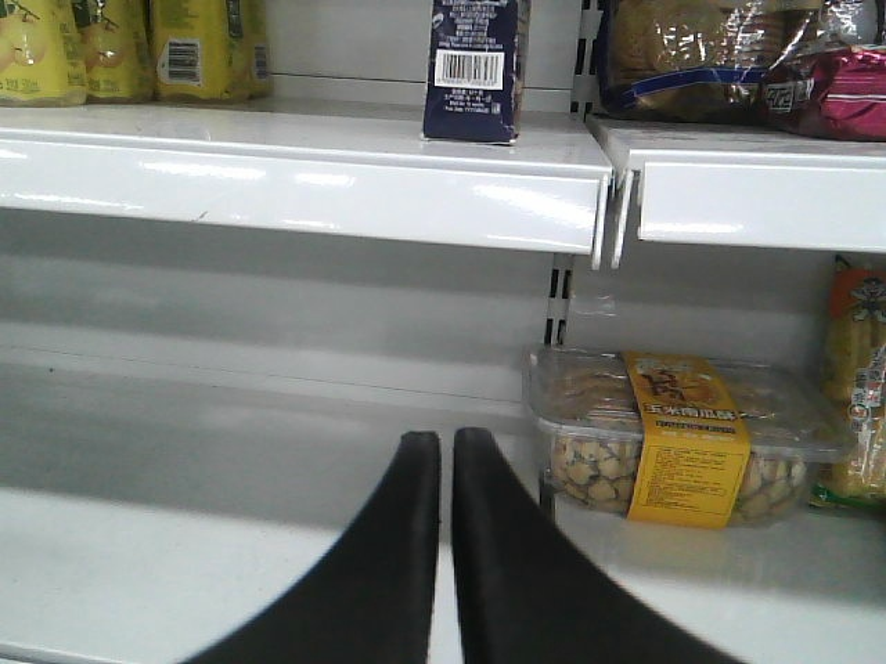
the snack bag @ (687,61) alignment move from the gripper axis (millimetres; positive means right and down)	166, -58
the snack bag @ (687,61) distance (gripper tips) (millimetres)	422
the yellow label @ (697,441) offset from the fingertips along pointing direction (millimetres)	318
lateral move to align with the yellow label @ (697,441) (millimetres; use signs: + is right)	183
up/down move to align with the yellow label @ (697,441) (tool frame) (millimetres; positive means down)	193
